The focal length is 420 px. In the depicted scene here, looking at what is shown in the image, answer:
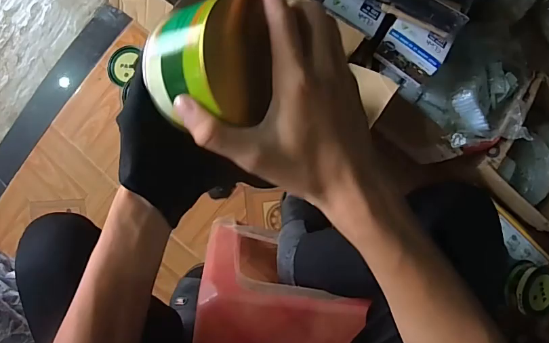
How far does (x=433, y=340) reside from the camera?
0.995ft

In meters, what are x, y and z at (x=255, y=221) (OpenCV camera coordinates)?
(-0.043, 0.116, 0.961)

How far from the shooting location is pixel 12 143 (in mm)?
950

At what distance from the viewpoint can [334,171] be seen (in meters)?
0.280

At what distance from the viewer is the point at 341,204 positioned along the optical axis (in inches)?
11.31

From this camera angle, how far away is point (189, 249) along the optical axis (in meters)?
0.965

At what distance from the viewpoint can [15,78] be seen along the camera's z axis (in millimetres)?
987

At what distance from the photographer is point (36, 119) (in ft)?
3.127

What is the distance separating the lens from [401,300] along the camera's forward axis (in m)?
0.304

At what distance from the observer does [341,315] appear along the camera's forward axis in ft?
1.749
